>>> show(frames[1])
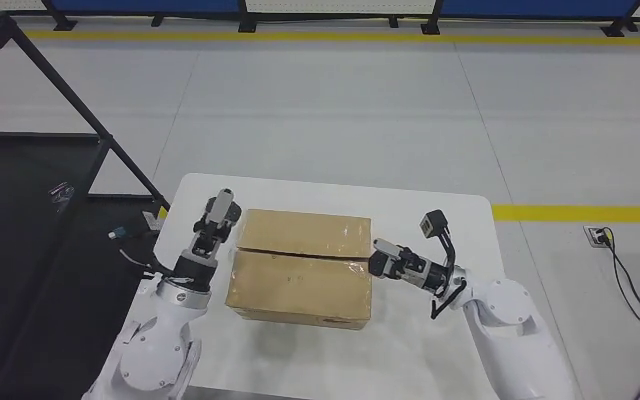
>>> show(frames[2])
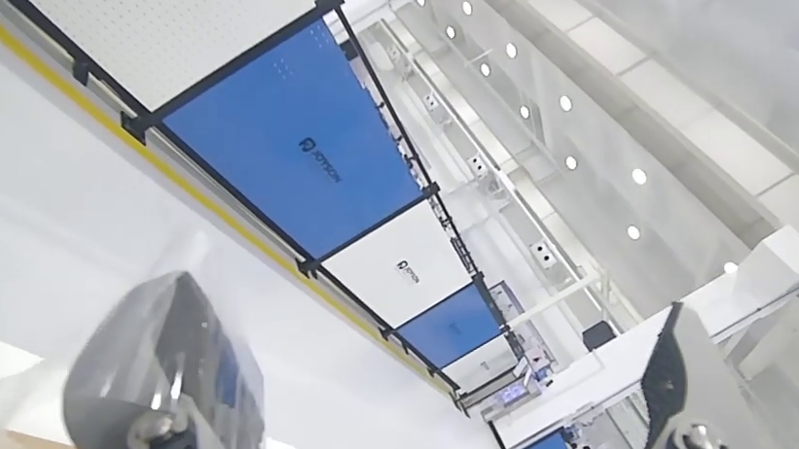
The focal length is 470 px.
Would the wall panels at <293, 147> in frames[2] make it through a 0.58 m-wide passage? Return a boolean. False
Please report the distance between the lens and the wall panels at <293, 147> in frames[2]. 2.57 m
